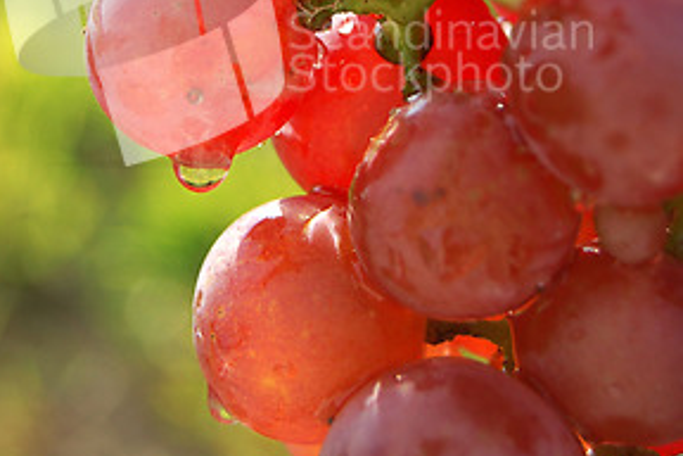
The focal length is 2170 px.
Question: How much jaw opening does the dark red grape at [458, 210] require in centimeters?
Answer: 1.7 cm

Question: how far is the green grape stem at [394, 8] from the dark red grape at [458, 210] in real life
I need it in centimeters.
Answer: 1.7 cm

Question: I'd like the distance from the camera to the green grape stem at [394, 8]. I need it in centimeters.
Answer: 17.1 cm

